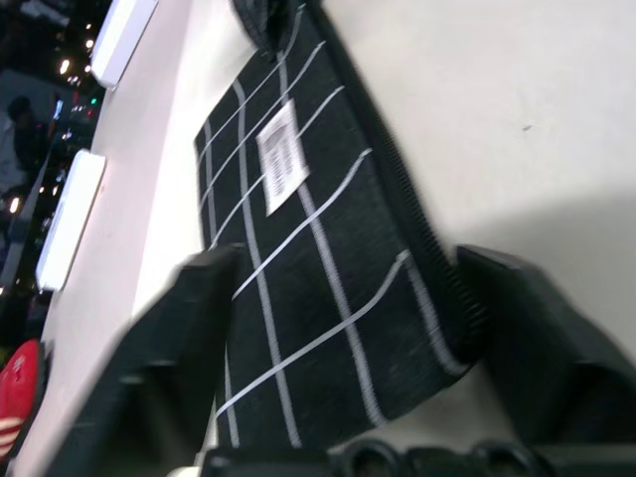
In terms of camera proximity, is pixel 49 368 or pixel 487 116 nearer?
pixel 487 116

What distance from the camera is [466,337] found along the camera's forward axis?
8.6 centimetres

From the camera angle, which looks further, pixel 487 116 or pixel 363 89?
pixel 363 89

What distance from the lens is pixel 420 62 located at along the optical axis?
133 millimetres

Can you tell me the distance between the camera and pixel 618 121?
0.087 meters

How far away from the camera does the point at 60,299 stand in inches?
21.62

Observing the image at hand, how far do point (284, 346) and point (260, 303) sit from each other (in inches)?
0.85

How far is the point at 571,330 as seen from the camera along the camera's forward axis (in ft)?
0.218

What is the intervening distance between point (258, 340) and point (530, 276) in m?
0.093

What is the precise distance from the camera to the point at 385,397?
3.86 inches

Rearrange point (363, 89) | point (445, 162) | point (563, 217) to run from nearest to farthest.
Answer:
point (563, 217), point (445, 162), point (363, 89)

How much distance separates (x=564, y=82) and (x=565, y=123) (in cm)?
1.2

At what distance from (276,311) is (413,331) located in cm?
5.7

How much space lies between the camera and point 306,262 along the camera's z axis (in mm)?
131

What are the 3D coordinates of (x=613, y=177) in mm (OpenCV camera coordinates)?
(64, -13, 84)

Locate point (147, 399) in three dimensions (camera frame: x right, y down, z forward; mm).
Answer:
(-28, 27, 64)

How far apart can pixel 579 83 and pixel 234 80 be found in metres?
0.198

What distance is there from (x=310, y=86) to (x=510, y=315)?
0.132 metres

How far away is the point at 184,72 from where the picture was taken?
361 mm

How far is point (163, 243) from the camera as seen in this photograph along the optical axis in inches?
10.83

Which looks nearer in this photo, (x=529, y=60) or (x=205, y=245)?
(x=529, y=60)

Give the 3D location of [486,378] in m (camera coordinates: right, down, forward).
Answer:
(0.038, 0.031, 0.088)

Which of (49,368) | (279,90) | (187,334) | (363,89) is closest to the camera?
(187,334)
